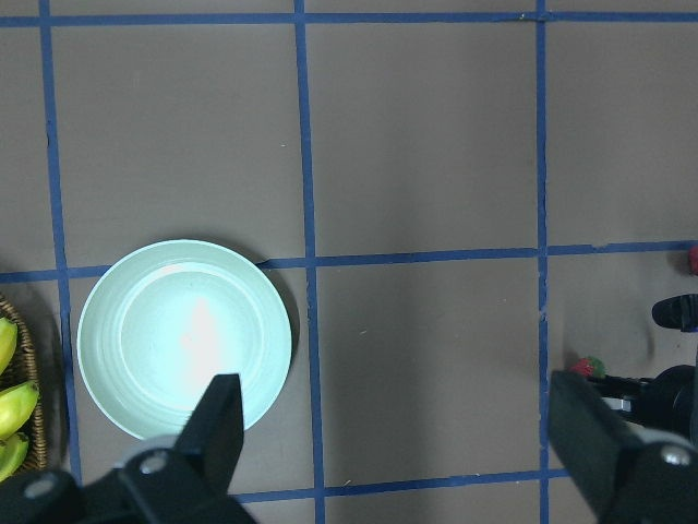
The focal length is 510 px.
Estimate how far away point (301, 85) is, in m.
0.497
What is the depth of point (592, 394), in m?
0.126
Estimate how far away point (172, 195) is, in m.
0.494
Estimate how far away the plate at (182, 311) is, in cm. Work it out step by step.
True size ≈ 19.6 cm
Opposite edges: (78, 347), (289, 326)
Apparent size = √((289 - 78)² + (347 - 326)²) = 212 px
Depth = focal length · true size / apparent size = 510 · 19.6 / 212 = 47.2 cm
